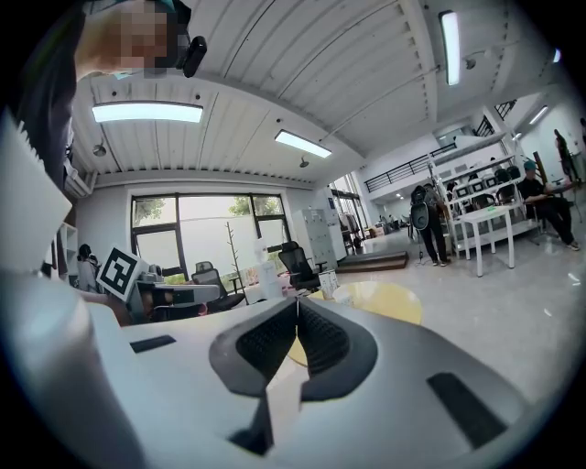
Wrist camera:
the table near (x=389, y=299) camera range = 50 cm
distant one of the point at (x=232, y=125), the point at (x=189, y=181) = The point at (x=189, y=181)
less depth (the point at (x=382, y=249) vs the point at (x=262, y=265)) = The point at (x=262, y=265)
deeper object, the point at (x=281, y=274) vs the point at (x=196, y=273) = The point at (x=281, y=274)
